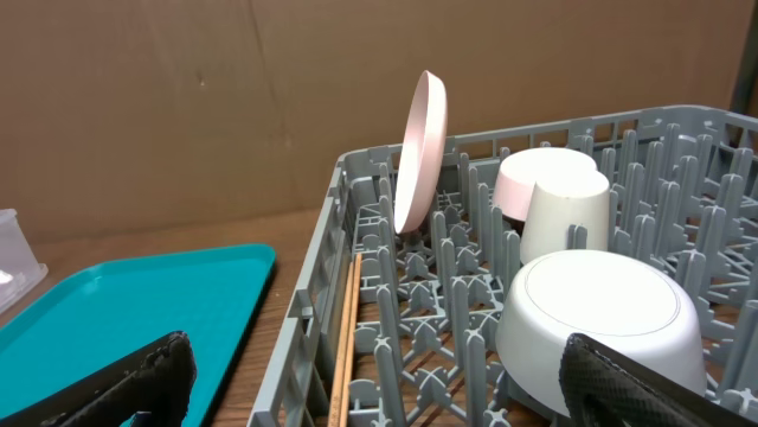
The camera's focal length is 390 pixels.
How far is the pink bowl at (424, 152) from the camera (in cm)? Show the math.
Physical size ~ 15.5 cm
Opposite edges: (409, 231), (435, 76)
Apparent size = sqrt((435 - 409)**2 + (231 - 76)**2) = 157 px
Distance from the camera = focal length * physical size / apparent size = 390 * 15.5 / 157 = 38.5 cm
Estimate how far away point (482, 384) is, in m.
0.227
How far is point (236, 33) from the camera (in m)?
0.536
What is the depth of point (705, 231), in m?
0.339
